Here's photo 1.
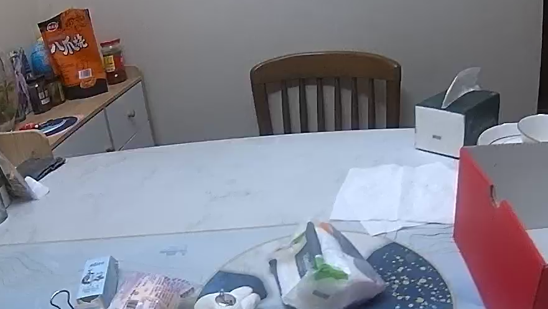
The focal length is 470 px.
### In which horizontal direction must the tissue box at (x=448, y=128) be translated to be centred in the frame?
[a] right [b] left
[b]

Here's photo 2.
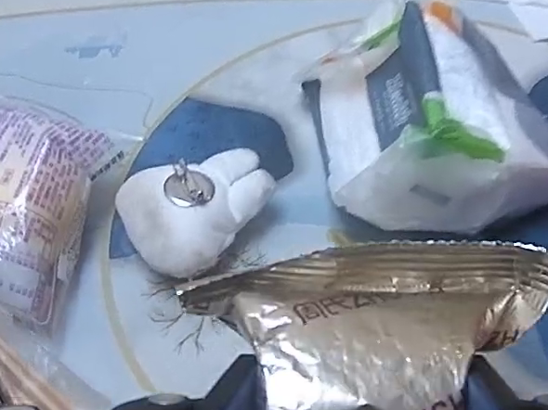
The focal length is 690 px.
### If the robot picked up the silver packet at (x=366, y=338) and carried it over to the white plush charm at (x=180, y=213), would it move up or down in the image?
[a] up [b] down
[a]

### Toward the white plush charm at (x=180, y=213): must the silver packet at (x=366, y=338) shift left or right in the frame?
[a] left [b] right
[a]

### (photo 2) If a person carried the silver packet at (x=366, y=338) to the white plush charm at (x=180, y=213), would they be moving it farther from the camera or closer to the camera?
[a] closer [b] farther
[b]

